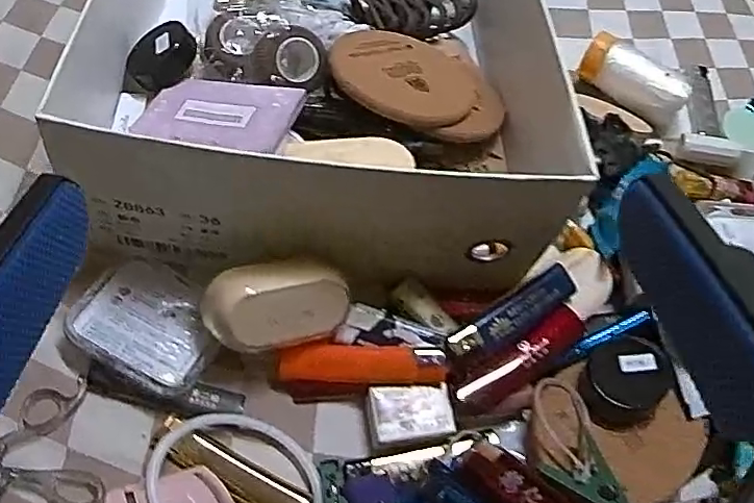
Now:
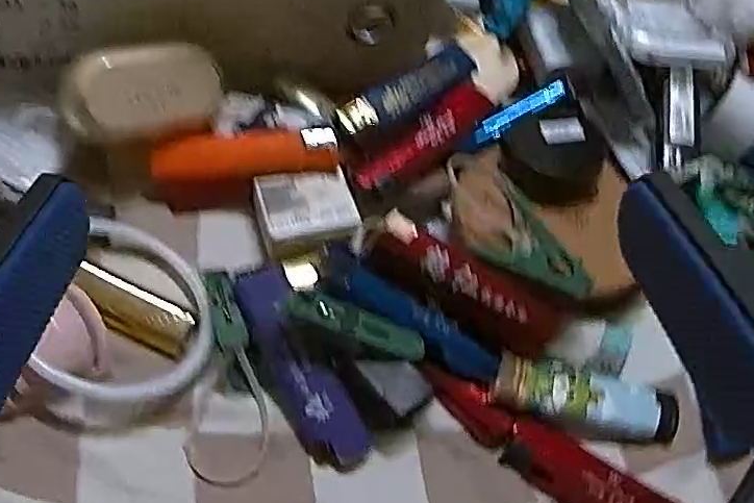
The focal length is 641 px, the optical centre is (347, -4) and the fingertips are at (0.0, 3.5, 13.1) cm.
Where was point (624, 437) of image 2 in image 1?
out of view
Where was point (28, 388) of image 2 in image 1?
out of view
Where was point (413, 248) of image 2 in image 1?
[495, 467]
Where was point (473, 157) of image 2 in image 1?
[558, 379]
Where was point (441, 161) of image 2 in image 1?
[530, 381]
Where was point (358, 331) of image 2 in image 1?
out of view
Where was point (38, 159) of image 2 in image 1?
[176, 349]
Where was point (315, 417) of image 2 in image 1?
out of view
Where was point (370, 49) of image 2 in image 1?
[485, 265]
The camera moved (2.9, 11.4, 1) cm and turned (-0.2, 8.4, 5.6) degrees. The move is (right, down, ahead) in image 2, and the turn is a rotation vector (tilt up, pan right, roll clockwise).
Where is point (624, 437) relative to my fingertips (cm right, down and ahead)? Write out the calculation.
In image 1: out of view, so can't triangulate
Estimated depth ≈ 18.6 cm
Right of the camera ≈ 10.7 cm
Down from the camera ≈ 17.0 cm
Offset = (right, down, depth) - fingertips = (10.7, 17.0, 18.6) - (0.0, 3.5, 13.1) = (10.7, 13.5, 5.5) cm
Between the fingers? no
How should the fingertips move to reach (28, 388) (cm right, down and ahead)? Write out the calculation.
In image 1: out of view, so can't triangulate
Estimated depth ≈ 16.9 cm
Right of the camera ≈ -10.9 cm
Down from the camera ≈ 13.5 cm
Offset = (right, down, depth) - fingertips = (-10.9, 13.5, 16.9) - (0.0, 3.5, 13.1) = (-10.9, 10.0, 3.8) cm
Between the fingers? no
